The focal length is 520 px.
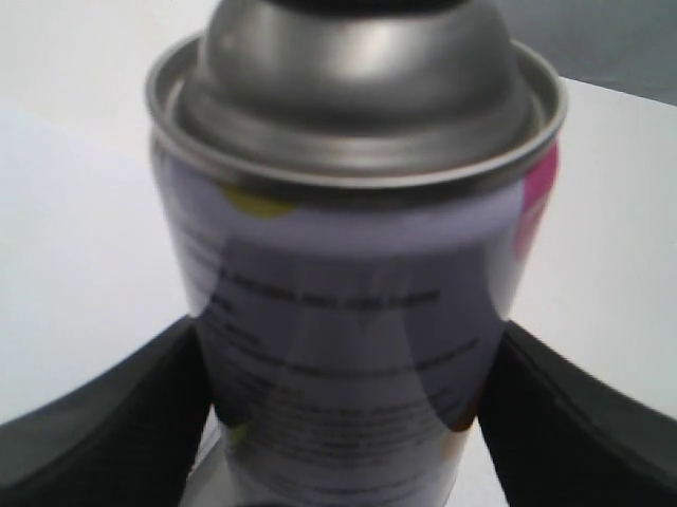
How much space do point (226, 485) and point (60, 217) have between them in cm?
15.3

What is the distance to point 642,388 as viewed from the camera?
0.675ft

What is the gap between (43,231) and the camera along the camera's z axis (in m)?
0.238

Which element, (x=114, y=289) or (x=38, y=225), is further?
(x=38, y=225)

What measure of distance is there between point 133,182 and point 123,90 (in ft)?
0.354

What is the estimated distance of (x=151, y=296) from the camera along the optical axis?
0.215 metres

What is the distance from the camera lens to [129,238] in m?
0.240

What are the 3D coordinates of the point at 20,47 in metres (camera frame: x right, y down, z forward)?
(-0.230, -0.136, 0.383)

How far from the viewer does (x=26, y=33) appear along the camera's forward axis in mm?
401

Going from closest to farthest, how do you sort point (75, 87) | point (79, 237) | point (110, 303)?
1. point (110, 303)
2. point (79, 237)
3. point (75, 87)

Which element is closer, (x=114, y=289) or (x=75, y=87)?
(x=114, y=289)

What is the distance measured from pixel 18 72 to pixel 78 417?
14.02 inches

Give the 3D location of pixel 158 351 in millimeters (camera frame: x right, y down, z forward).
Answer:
(-34, 22, 99)

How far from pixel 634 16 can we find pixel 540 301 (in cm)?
53.5

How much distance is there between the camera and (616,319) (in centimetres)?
23.1

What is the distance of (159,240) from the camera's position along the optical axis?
24.1 centimetres

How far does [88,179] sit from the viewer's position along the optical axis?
27.1cm

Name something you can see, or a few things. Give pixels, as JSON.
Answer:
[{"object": "can", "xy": [349, 265]}]
